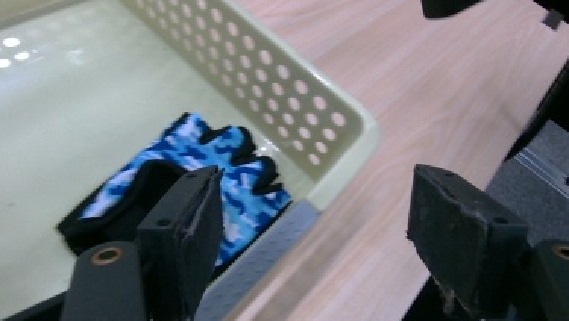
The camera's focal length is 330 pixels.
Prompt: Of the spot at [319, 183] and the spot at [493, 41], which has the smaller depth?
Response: spot at [319, 183]

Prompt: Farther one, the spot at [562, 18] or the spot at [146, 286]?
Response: spot at [562, 18]

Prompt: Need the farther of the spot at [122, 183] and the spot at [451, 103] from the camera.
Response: spot at [451, 103]

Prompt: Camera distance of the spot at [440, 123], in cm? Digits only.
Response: 30.8

